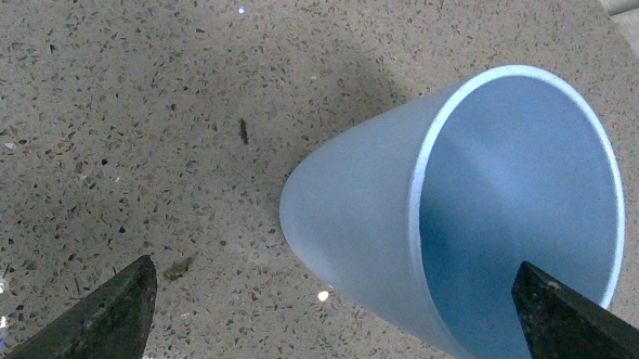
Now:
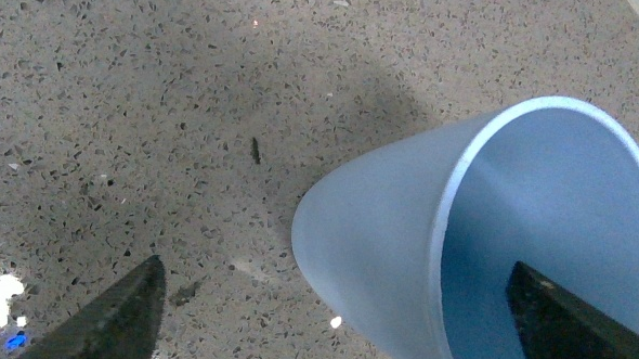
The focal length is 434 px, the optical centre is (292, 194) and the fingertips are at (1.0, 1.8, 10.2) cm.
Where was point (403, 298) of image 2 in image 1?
[387, 263]
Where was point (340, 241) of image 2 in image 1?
[325, 215]
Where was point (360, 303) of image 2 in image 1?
[348, 270]
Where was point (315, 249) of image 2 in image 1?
[302, 224]
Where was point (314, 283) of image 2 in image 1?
[303, 256]
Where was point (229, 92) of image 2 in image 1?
[217, 75]
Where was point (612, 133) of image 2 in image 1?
[571, 101]
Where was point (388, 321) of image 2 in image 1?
[376, 285]
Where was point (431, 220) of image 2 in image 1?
[407, 190]
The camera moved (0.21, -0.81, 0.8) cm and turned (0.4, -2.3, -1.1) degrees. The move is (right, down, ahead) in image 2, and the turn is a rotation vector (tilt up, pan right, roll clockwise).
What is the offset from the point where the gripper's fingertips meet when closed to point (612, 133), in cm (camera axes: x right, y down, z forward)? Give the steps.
Same point in image 1: (571, 101)
Lens distortion: small
Without the rotation = (571, 101) rotated by (-0.4, 2.3, 1.1) degrees = (598, 107)
Parallax in y = 107 − 133 = -26 px
Pixels from centre = 107 − 194 = -87 px
Depth = (focal length × move down − pixels from centre × move ahead) / parallax = (434 × (-0.81) − (-87) × 0.8) / (-26) = (-351.54 − (-69.6)) / (-26) = -281.94 / (-26) = 10.8 cm
Right of the camera = (x − centre x) × depth / focal length = (612 − 292) × 10.8 / 434 = 8.0 cm
Down from the camera = (y − centre y) × depth / focal length = (133 − 194) × 10.8 / 434 = -1.5 cm
From the fingertips = (right, down, depth) − fingertips = (8.0, -1.5, 10.8) − (1.0, 1.8, 10.2) = (7.0, -3.3, 0.6) cm
Would closing now pinch that exact spot? no
